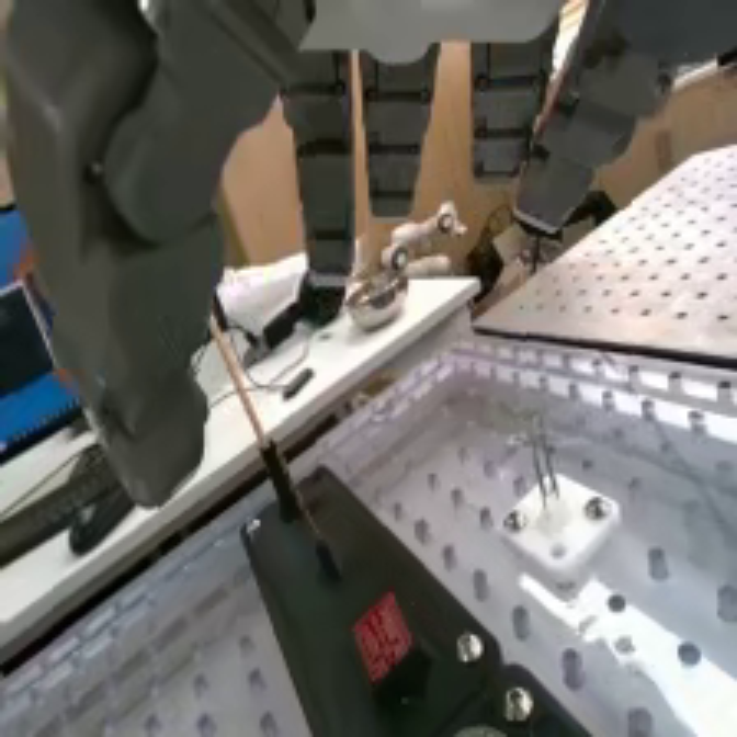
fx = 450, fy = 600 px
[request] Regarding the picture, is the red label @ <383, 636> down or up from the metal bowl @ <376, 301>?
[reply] down
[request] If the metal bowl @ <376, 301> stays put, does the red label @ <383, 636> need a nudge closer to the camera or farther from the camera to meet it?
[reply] farther
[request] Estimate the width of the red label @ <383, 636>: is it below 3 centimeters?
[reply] yep
